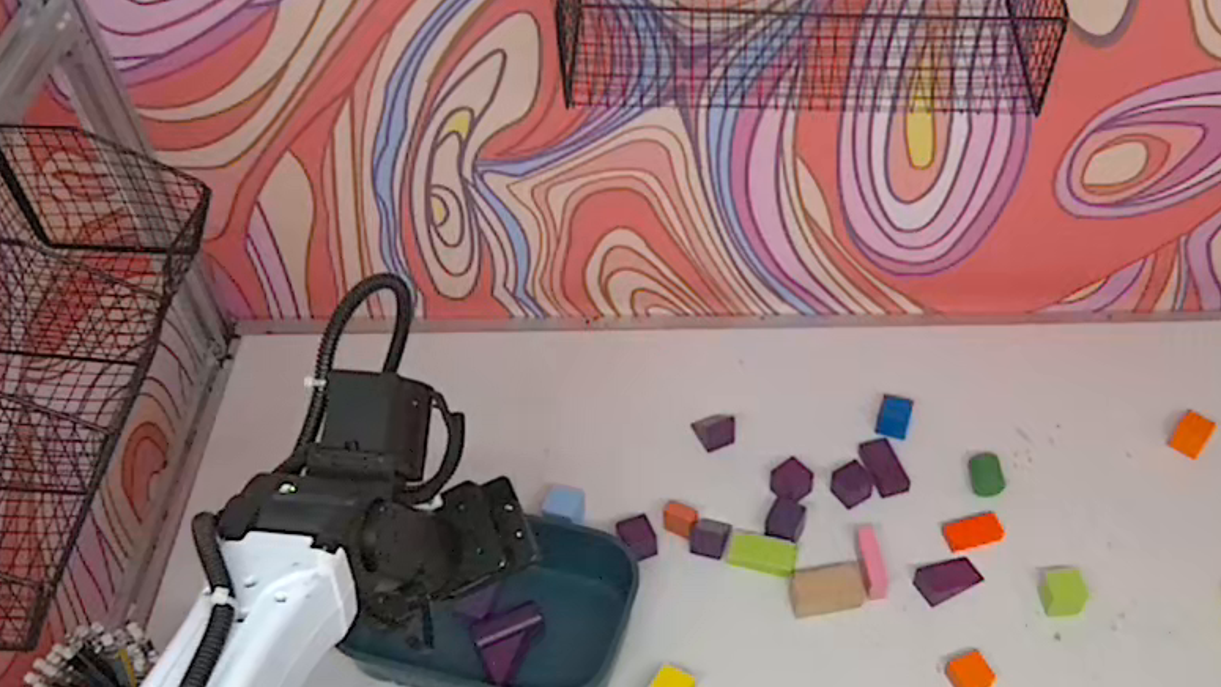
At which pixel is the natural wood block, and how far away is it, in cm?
(816, 591), 101.0 cm
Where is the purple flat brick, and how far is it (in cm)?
(938, 582), 101.8 cm
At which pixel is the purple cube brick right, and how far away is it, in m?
(887, 471), 1.096 m
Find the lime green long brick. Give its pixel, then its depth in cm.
(768, 553), 104.3 cm
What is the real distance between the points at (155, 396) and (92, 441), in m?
0.462
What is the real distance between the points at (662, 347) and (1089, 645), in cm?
52.9
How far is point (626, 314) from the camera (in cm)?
126.1
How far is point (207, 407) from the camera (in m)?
1.219
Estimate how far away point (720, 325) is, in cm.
126.4
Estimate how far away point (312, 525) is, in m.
0.584
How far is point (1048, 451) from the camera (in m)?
1.127
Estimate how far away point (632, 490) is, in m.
1.087
